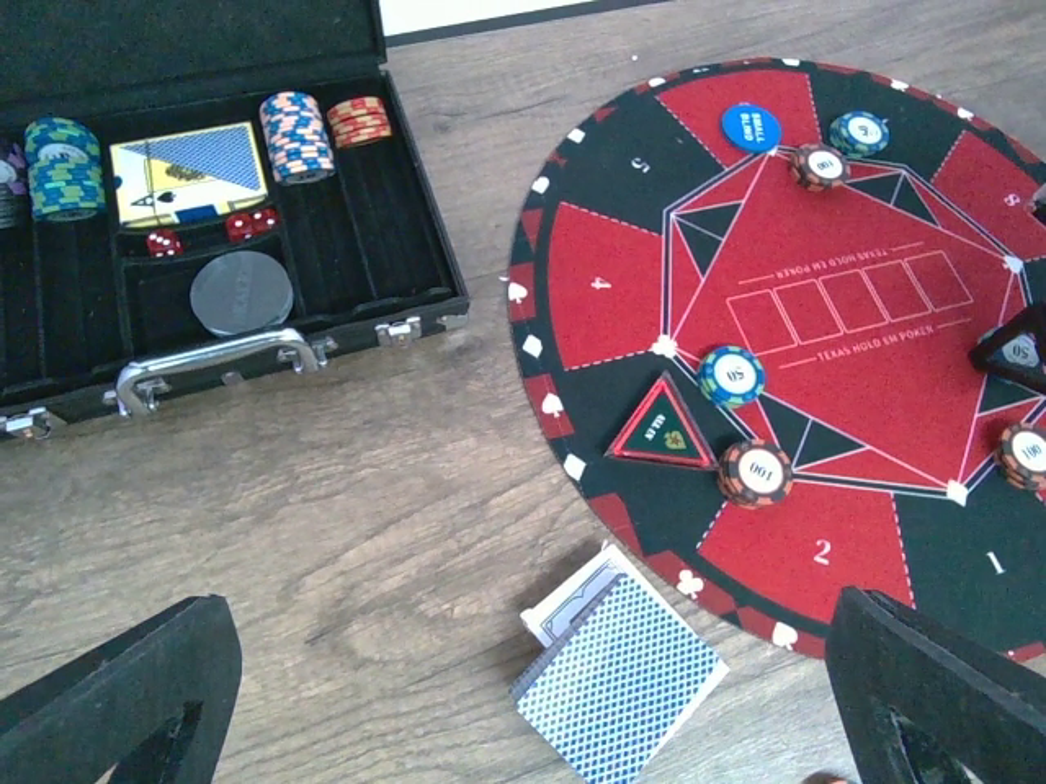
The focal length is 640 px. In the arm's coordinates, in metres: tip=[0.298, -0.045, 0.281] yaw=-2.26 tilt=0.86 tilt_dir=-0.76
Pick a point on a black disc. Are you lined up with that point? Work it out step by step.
Black disc: at (242, 294)
Going straight down, the gripper lands at: (491, 669)
Gap right in the picture ≈ -0.160 m
Gap up in the picture ≈ 0.215 m
Picture right, in the arm's axes = (cos(yaw), sin(yaw)) = (cos(-2.26), sin(-2.26)) = (-0.636, -0.772)
Picture up, in the arm's axes = (-sin(yaw), cos(yaw)) = (0.772, -0.636)
Move = gap right * picture right + gap up * picture up = -0.160 * (-0.636, -0.772) + 0.215 * (0.772, -0.636) = (0.268, -0.013) m
Goal = tip + move = (0.298, -0.045) + (0.268, -0.013) = (0.566, -0.058) m
Length of the move = sqrt(0.268^2 + (-0.013)^2) = 0.268 m
Lined up (within 0.02 m)? 0.268 >= 0.02, so no
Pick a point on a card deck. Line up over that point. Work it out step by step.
Card deck: at (188, 172)
Going straight down, the gripper lands at: (491, 669)
Gap right in the picture ≈ -0.207 m
Gap up in the picture ≈ 0.301 m
Picture right, in the arm's axes = (cos(yaw), sin(yaw)) = (cos(-2.26), sin(-2.26)) = (-0.636, -0.772)
Picture up, in the arm's axes = (-sin(yaw), cos(yaw)) = (0.772, -0.636)
Move = gap right * picture right + gap up * picture up = -0.207 * (-0.636, -0.772) + 0.301 * (0.772, -0.636) = (0.364, -0.032) m
Goal = tip + move = (0.298, -0.045) + (0.364, -0.032) = (0.662, -0.077) m
Length of the move = sqrt(0.364^2 + (-0.032)^2) = 0.365 m
Lined up already (within 0.02 m)? 0.365 >= 0.02, so no
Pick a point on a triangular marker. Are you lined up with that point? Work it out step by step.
Triangular marker: at (662, 428)
Going straight down, the gripper lands at: (491, 669)
Gap right in the picture ≈ 0.104 m
Gap up in the picture ≈ 0.138 m
Picture right, in the arm's axes = (cos(yaw), sin(yaw)) = (cos(-2.26), sin(-2.26)) = (-0.636, -0.772)
Picture up, in the arm's axes = (-sin(yaw), cos(yaw)) = (0.772, -0.636)
Move = gap right * picture right + gap up * picture up = 0.104 * (-0.636, -0.772) + 0.138 * (0.772, -0.636) = (0.040, -0.168) m
Goal = tip + move = (0.298, -0.045) + (0.040, -0.168) = (0.338, -0.213) m
Length of the move = sqrt(0.040^2 + (-0.168)^2) = 0.173 m
Lined up (within 0.02 m)? 0.173 >= 0.02, so no
